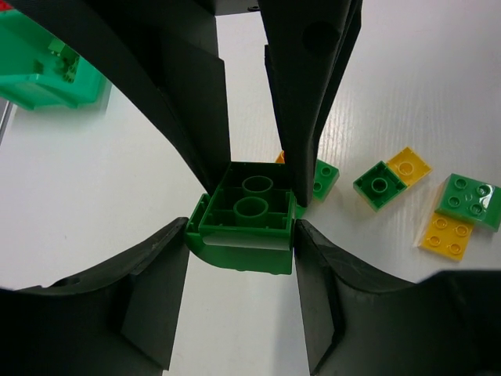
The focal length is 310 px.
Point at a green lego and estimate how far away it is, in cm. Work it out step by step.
Pixel: (468, 200)
Edge pixels: (466, 221), (479, 181)
Size in pixels = √((479 - 466)² + (221 - 181)²) = 42 px
True size ≈ 3.4 cm
Depth = focal length · true size / size in pixels = 310 · 3.4 / 42 = 25.1 cm
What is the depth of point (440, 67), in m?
0.31
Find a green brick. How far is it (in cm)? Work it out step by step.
Pixel: (326, 172)
Edge pixels: (314, 196), (329, 164)
Size in pixels = √((329 - 314)² + (196 - 164)²) = 35 px
True size ≈ 3.1 cm
Depth = focal length · true size / size in pixels = 310 · 3.1 / 35 = 27.5 cm
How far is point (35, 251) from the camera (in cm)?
41.0
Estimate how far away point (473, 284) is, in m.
0.03
